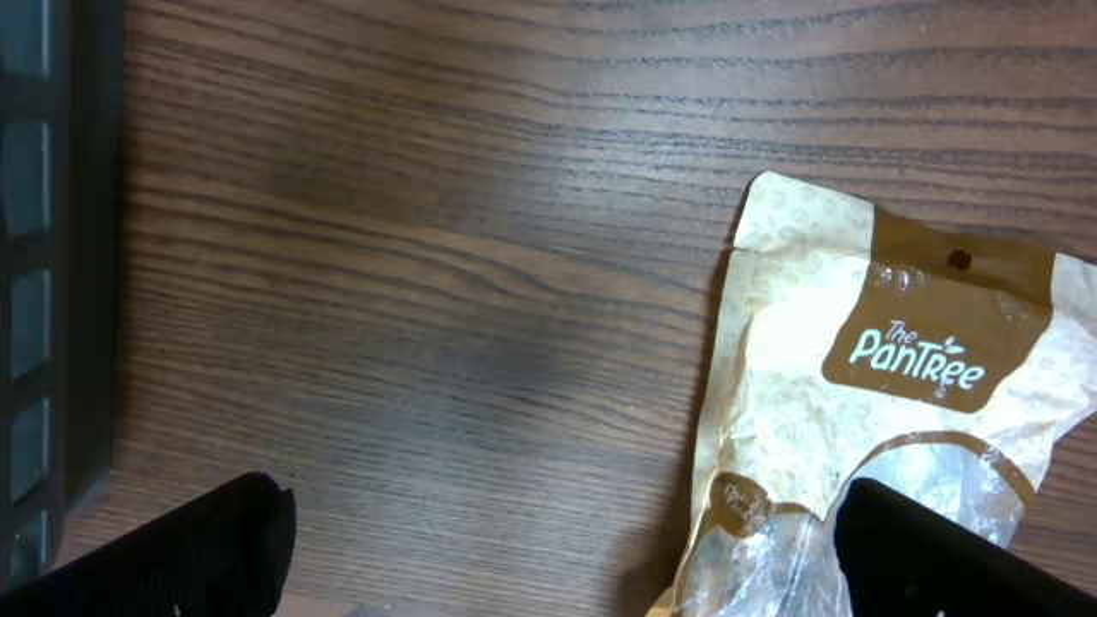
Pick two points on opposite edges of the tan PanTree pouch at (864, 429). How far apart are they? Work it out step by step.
Actual span ≈ 13.5 cm
Edge pixels: (706, 394), (1046, 470)
Apparent span = √((1046 - 706)² + (470 - 394)²) = 348 px
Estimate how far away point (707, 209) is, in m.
0.190
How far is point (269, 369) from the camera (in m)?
0.200
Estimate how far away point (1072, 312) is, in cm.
19.4
